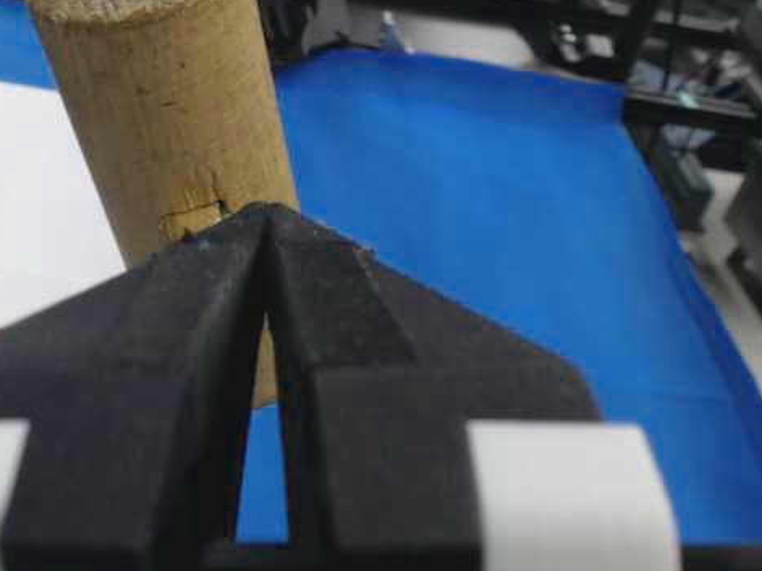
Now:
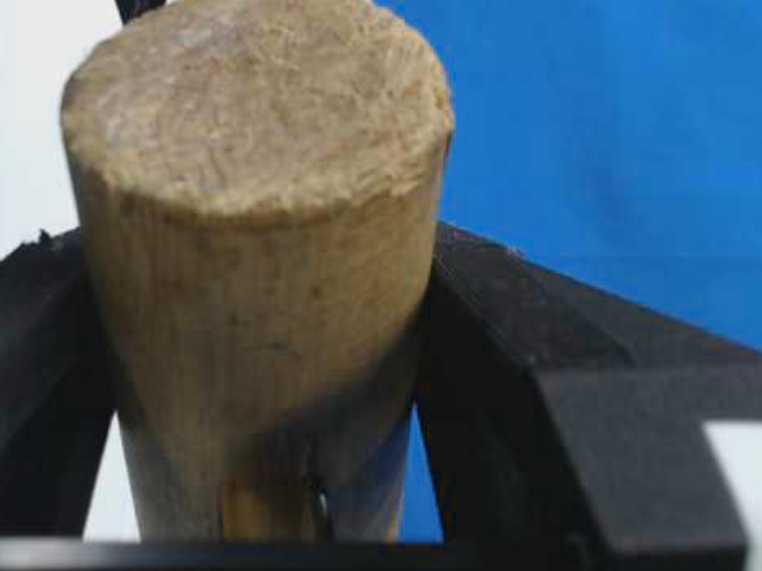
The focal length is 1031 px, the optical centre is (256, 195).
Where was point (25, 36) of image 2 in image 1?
out of view
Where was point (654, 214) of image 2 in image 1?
hidden
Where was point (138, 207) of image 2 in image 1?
moved
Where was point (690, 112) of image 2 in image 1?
[495, 261]
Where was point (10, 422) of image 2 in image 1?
on the gripper
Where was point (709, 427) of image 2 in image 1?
moved
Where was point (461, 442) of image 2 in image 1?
on the gripper
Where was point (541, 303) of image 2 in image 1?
on the gripper
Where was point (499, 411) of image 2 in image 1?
on the gripper
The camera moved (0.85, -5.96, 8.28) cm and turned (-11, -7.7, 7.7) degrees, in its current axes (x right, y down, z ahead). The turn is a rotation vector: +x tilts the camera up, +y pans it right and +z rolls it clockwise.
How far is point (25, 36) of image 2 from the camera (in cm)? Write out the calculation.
Same point in image 1: out of view, so can't triangulate
Depth ≈ 54.3 cm
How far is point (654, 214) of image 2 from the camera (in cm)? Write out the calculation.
Same point in image 1: hidden, so can't triangulate
Depth ≈ 44.6 cm
